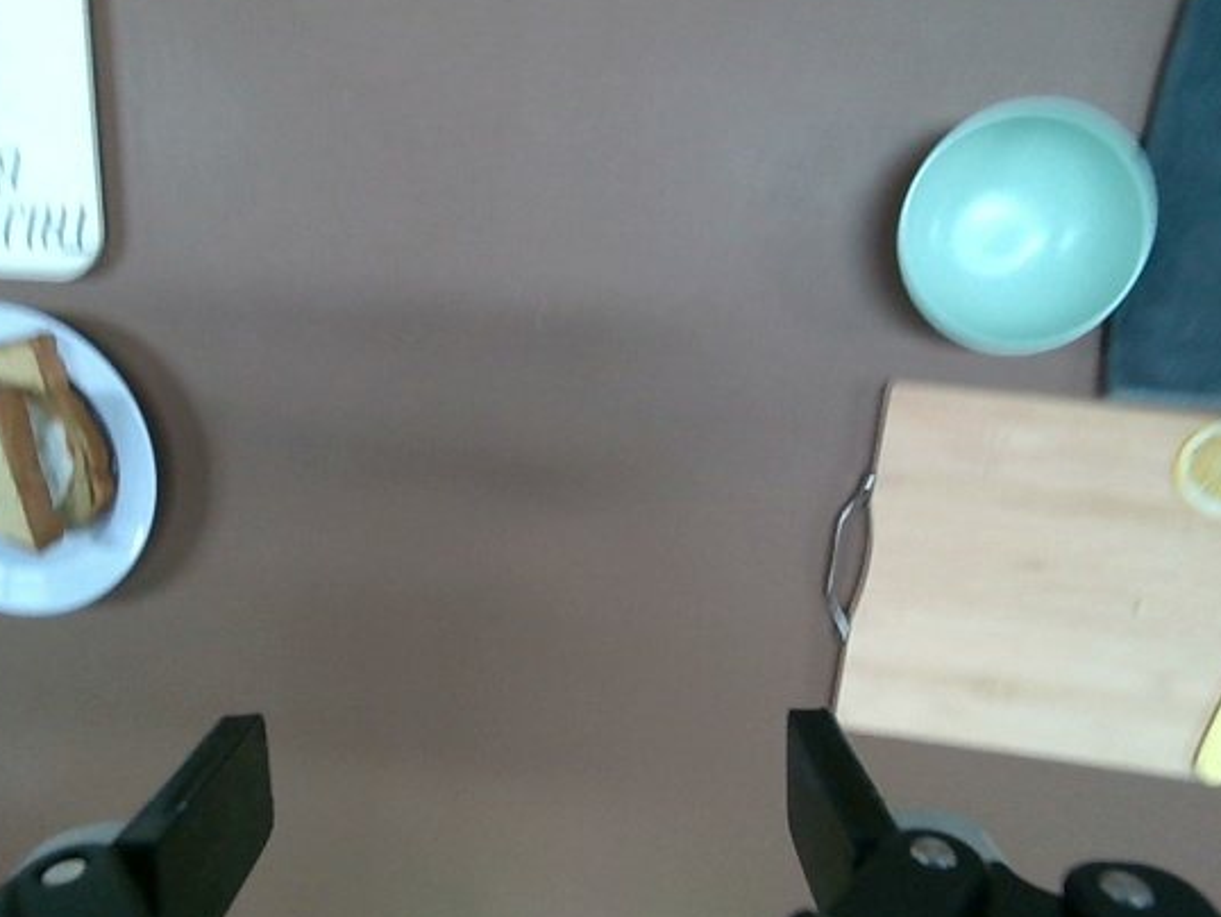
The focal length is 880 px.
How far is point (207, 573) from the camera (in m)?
0.638
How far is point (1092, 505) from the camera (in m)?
0.542
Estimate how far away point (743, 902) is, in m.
0.635
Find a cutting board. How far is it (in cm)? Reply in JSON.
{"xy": [1054, 611], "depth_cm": 55.7}
